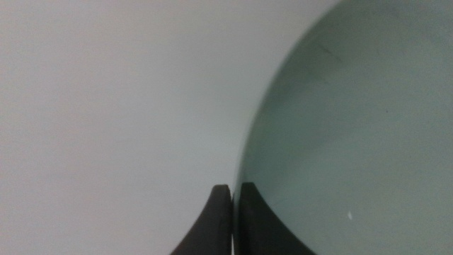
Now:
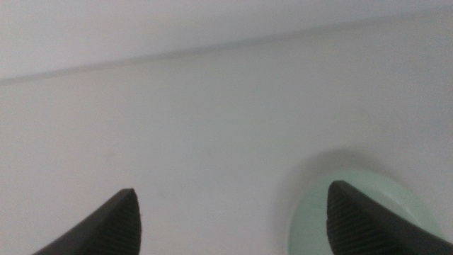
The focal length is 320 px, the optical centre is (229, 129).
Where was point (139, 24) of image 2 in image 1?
out of view
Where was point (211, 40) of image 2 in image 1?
out of view
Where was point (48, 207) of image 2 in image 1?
out of view
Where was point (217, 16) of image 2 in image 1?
out of view
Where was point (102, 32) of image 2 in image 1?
out of view
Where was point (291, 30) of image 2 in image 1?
out of view
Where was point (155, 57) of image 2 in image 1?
out of view
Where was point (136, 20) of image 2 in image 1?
out of view
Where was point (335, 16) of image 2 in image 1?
out of view
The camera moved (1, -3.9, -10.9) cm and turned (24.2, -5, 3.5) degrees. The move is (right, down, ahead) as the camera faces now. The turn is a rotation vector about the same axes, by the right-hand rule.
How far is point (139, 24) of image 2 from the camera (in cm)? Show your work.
Same point in image 1: out of view, so can't triangulate
Depth ≈ 38.1 cm
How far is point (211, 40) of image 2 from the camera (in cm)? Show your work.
Same point in image 1: out of view, so can't triangulate
Depth ≈ 44.2 cm
